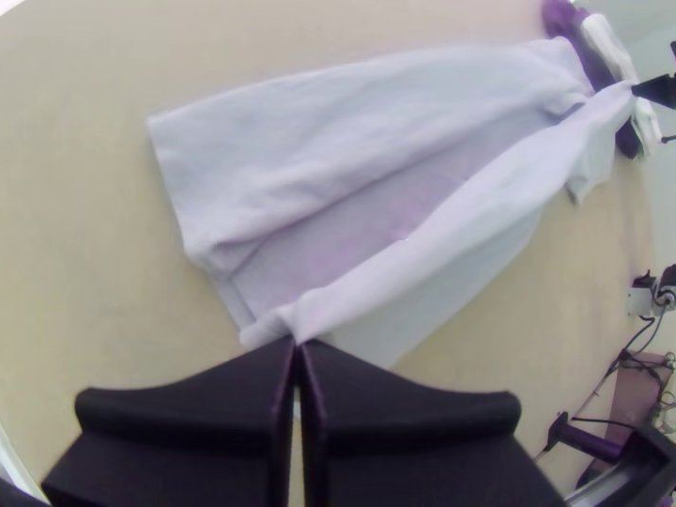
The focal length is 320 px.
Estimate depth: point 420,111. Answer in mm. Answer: The depth is 254 mm.
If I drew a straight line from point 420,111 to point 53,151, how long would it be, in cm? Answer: It comes to 30.3 cm.
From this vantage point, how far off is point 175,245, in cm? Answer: About 20.1 cm.
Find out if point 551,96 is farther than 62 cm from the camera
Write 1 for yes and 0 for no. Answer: 0
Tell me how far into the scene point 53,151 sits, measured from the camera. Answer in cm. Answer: It's 16.8 cm away.
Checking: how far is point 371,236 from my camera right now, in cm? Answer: 24.6 cm, roughly.
